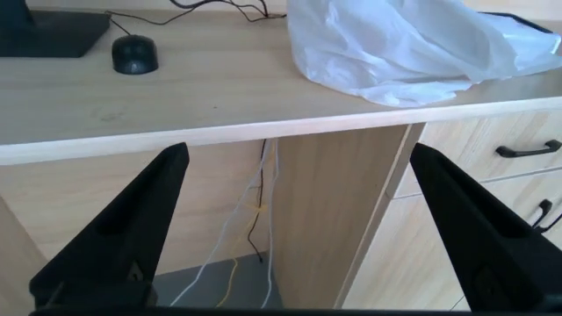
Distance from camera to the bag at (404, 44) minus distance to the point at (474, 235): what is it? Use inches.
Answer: 8.1 inches
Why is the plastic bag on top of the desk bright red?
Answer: The plastic bag on the desk isn't red; it is white and slightly see-through.
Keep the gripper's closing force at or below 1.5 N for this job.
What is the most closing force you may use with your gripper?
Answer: 1.5 N
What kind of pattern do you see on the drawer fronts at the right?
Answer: The drawer fronts have a light wood-grain pattern.
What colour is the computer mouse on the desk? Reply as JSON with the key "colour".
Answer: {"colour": "black"}
